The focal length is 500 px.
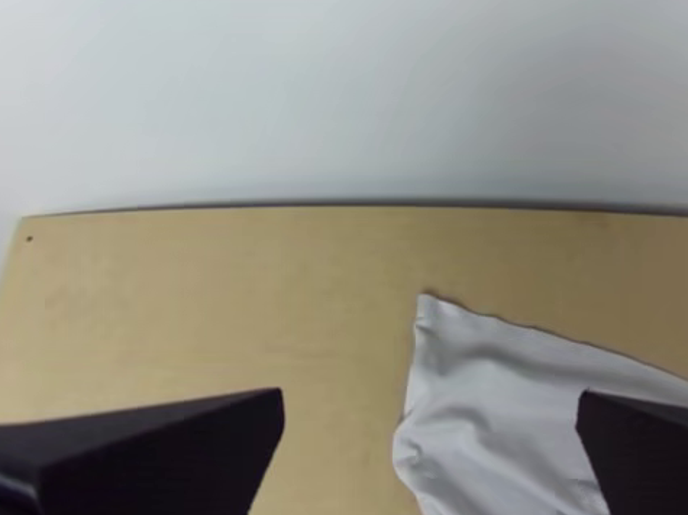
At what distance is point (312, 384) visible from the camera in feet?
1.201

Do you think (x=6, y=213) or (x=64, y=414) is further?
(x=6, y=213)

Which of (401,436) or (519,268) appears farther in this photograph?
(519,268)

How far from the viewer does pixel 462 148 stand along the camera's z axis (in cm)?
42.8

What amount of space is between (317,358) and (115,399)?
0.544 ft

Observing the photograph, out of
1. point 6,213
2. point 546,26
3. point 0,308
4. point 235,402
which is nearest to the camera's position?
point 235,402

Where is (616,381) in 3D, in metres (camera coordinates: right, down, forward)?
(0.226, 0.105, 0.367)

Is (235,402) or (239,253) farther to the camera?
(239,253)

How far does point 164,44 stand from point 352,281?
24.1 cm

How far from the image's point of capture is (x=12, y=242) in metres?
0.424

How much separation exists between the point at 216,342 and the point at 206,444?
0.318 m

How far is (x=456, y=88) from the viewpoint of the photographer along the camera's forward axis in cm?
37.2

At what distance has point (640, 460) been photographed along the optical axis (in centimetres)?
7.0

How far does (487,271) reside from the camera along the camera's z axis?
0.426m

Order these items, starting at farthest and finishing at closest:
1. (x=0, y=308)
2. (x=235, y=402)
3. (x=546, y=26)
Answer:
(x=0, y=308)
(x=546, y=26)
(x=235, y=402)

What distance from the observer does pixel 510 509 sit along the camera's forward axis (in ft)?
1.023

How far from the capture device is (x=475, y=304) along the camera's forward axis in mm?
407

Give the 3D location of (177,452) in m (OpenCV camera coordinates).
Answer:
(-0.025, 0.028, 0.067)

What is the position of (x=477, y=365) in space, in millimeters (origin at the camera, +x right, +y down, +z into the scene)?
(101, 84, 371)

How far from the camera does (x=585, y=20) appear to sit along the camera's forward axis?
0.315 meters

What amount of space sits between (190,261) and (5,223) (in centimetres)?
24.4

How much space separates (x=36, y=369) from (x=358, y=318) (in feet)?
0.922

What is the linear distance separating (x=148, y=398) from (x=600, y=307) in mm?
391
